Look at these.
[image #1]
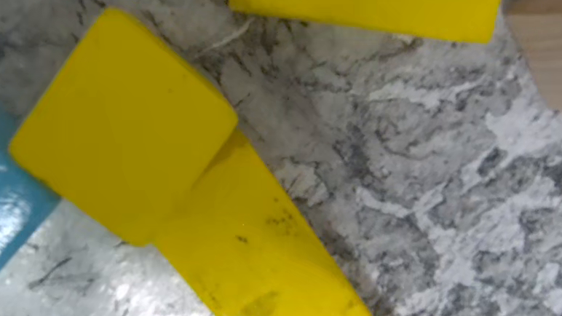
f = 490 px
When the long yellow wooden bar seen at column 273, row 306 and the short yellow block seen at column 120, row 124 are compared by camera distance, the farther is the long yellow wooden bar.
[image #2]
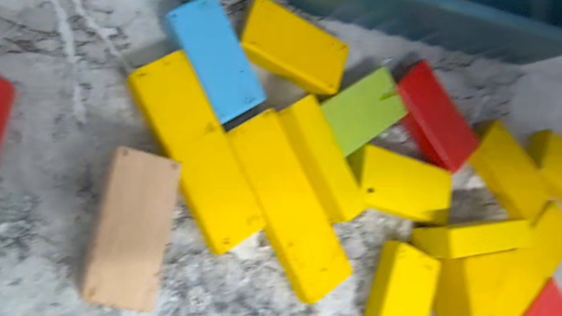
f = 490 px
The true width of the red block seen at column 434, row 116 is 3.1 centimeters.
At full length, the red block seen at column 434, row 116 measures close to 6.0 centimeters.
